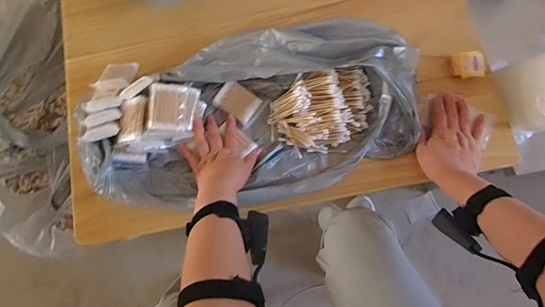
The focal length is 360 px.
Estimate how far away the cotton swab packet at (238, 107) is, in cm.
63.7
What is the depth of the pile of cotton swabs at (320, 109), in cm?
61.7
